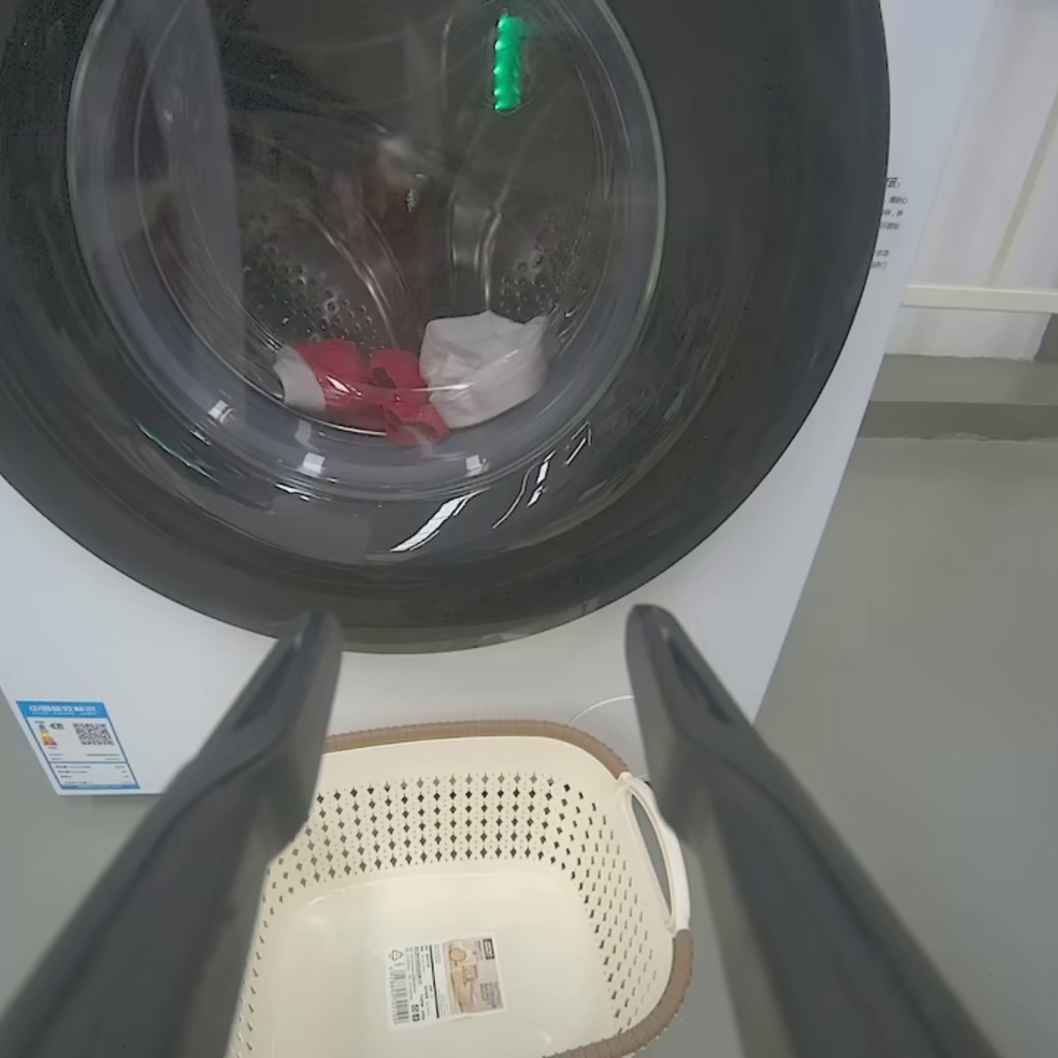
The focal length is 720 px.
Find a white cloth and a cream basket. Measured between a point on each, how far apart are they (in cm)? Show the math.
White cloth: at (485, 350), depth ≈ 48.6 cm
Cream basket: at (472, 839), depth ≈ 55.0 cm
Offset across the image ≈ 36.0 cm
Depth offset = 55.0 - 48.6 = 6.4 cm
Distance = √(offset across the image² + depth offset²) = √(36.0² + 6.4²) = 36.6 cm
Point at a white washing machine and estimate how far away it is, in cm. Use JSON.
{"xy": [152, 207], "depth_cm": 39.9}
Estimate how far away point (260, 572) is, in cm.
42.8
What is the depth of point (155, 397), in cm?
40.6
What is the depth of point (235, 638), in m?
0.498
